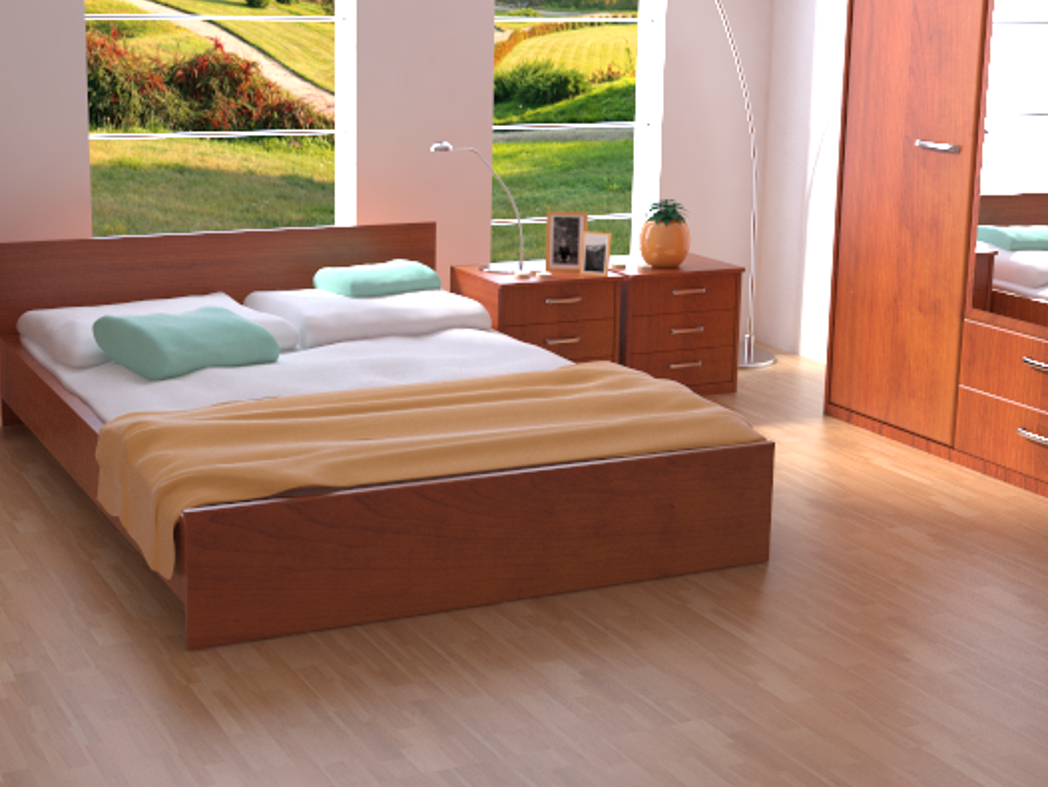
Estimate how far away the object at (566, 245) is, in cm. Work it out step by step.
Edges: (567, 211), (565, 272)
Physical size ≈ 19.5 cm
Size in pixels = √((567 - 565)² + (272 - 211)²) = 61 px
Focal length ≈ 1770 px
Distance = focal length · physical size / size in pixels = 1770 · 19.5 / 61 = 565.8 cm
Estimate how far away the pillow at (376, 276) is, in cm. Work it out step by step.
Edges: (314, 287), (436, 272)
Physical size ≈ 38.4 cm
Size in pixels = √((436 - 314)² + (287 - 272)²) = 123 px
Distance = focal length · physical size / size in pixels = 1770 · 38.4 / 123 = 552.6 cm
